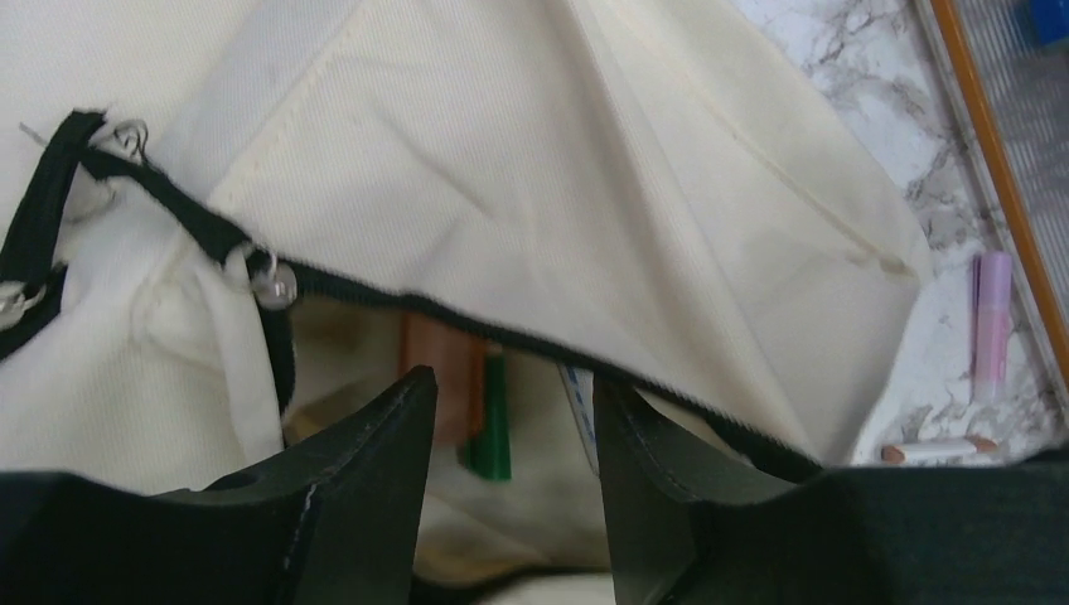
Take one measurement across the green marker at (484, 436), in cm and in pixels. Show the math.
Real size: about 3.9 cm
Edges: (484, 358), (484, 479)
Size in the image = 479 - 358 = 121 px
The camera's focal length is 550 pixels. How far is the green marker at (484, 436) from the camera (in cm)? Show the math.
Depth = focal length * real size / size in the image = 550 * 3.9 / 121 = 17.7 cm
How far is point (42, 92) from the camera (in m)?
0.144
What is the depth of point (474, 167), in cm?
15.8
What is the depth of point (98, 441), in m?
0.136
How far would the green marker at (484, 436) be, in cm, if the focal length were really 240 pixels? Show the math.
Depth = focal length * real size / size in the image = 240 * 3.9 / 121 = 7.7 cm
